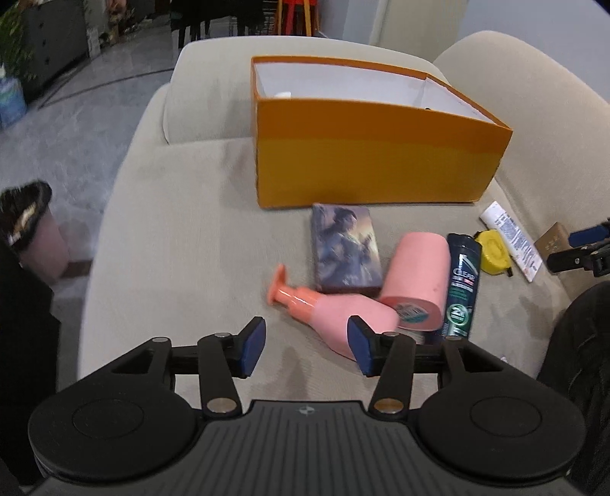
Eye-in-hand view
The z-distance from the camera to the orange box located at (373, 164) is 25.1 cm.
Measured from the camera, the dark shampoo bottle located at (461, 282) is 22.7 cm away.
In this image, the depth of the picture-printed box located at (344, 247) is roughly 23.9 cm.
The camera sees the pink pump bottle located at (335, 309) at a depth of 19.7 cm.
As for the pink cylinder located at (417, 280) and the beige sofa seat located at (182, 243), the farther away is the beige sofa seat.
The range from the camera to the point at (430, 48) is 153.8 cm.
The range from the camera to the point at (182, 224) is 26.2 cm.
